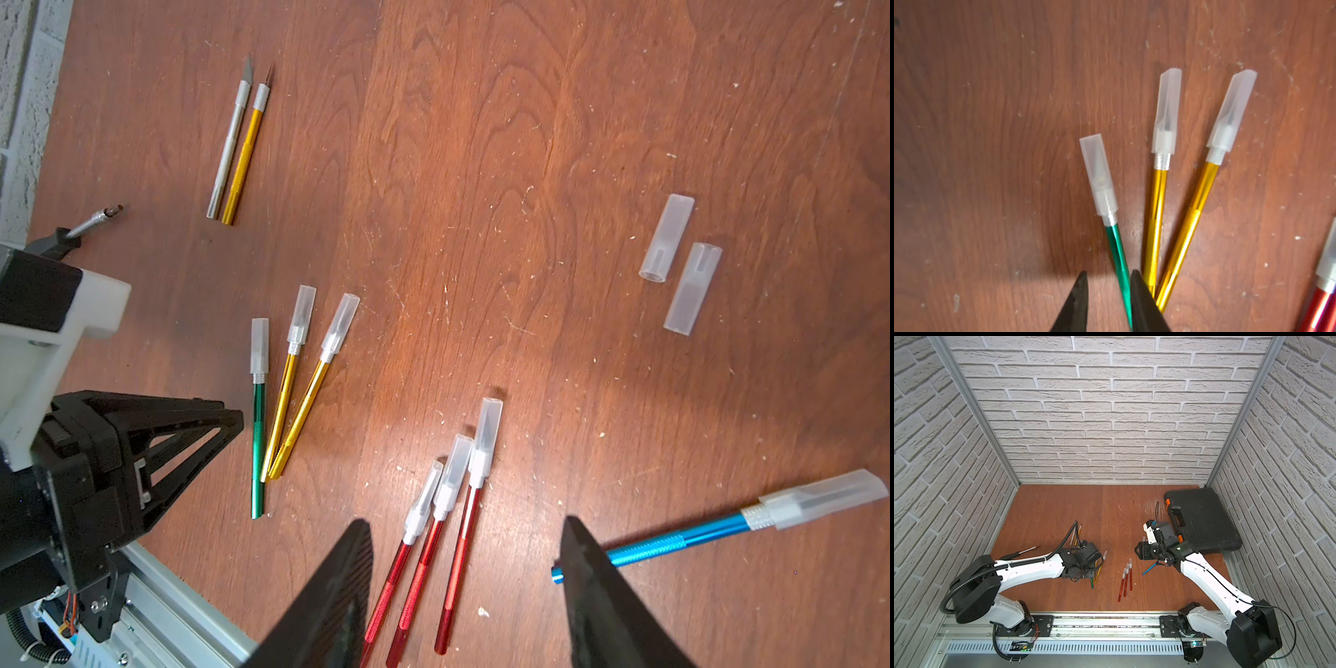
- Along the gripper's forward direction, how far do the fingertips have left to the capped blue knife seen at (685, 535)? A rough figure will do.
- approximately 5cm
- Test item: indicate whether the capped blue knife seen at (685, 535) is located left or right of the gripper.
- right
